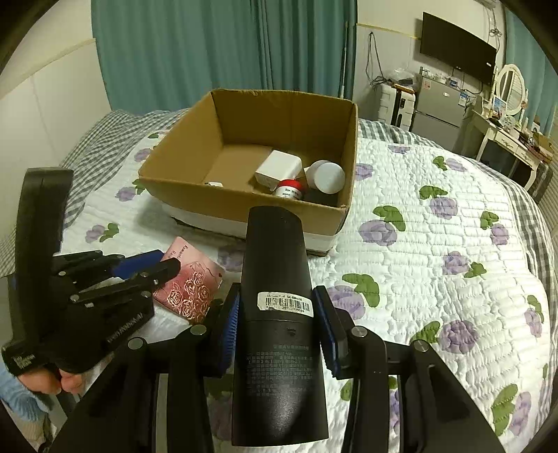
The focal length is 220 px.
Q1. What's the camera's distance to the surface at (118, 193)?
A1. around 308 mm

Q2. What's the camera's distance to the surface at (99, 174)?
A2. around 352 mm

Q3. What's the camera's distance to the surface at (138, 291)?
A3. around 126 mm

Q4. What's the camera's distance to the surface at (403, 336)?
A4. around 162 mm

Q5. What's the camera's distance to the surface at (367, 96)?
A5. around 1530 mm

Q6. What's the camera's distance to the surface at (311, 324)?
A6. around 93 mm

